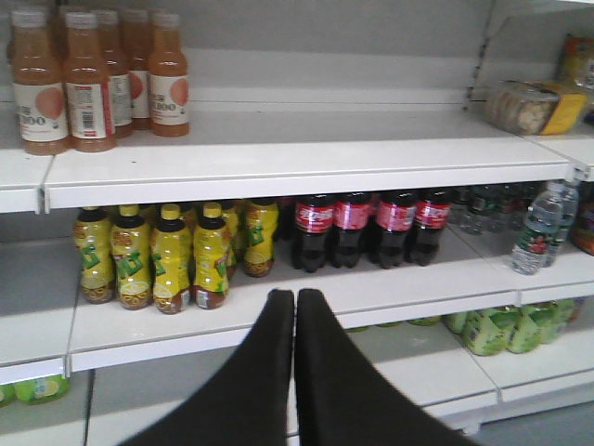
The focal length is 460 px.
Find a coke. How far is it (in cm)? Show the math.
Location: (314, 209)
Opposite edges: (296, 230), (326, 234)
Size in the image = √((326 − 296)² + (234 − 230)²) = 30 px
Real size ≈ 6.3 cm
Distance = focal length × real size ÷ size in the image = 460 × 6.3 ÷ 30 = 96.6 cm
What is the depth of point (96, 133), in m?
0.700
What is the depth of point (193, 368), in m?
1.046
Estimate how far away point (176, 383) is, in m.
1.006
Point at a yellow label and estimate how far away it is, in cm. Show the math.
Location: (211, 243)
Opposite edges: (195, 258), (226, 259)
Size in the image = √((226 − 195)² + (259 − 258)²) = 31 px
Real size ≈ 5.2 cm
Distance = focal length × real size ÷ size in the image = 460 × 5.2 ÷ 31 = 77.2 cm
